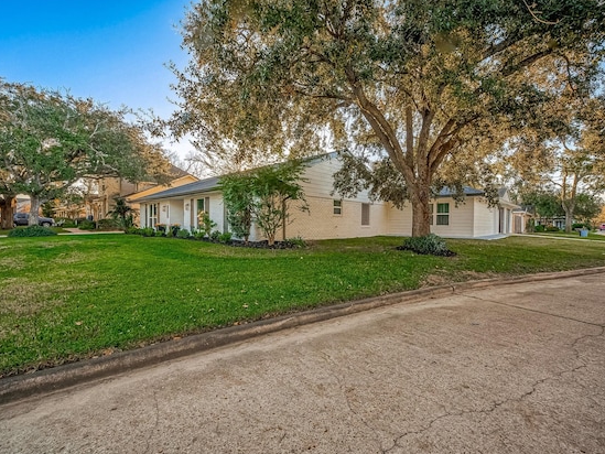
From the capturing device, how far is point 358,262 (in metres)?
7.46

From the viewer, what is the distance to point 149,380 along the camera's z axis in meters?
2.62

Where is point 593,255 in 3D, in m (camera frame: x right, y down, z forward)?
(10.60, 1.02, 10.40)

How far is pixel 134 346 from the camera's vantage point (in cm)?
307

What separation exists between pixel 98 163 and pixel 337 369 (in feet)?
69.8

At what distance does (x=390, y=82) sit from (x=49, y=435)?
7.94 metres

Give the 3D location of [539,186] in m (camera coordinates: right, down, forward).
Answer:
(24.11, -4.09, 29.16)

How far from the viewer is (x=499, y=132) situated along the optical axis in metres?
7.55

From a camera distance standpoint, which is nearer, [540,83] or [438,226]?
[540,83]

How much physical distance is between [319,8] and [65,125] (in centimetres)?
1831

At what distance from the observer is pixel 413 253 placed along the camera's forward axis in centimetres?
920

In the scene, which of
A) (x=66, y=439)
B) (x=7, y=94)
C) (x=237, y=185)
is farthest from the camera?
(x=7, y=94)

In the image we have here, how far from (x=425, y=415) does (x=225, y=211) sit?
42.0 ft

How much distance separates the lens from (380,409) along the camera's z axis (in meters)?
2.11

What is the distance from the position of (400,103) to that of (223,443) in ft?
31.0

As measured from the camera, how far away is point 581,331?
352 centimetres

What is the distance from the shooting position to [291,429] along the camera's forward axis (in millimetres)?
1935

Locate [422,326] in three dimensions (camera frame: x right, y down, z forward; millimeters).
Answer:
(1557, 1287, 3770)

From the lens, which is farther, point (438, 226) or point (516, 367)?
point (438, 226)

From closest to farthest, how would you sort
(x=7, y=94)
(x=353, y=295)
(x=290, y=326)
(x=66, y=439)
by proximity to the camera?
(x=66, y=439) → (x=290, y=326) → (x=353, y=295) → (x=7, y=94)

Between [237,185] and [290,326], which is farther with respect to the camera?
[237,185]

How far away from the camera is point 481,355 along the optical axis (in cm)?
292

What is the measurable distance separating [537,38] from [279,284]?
730 centimetres
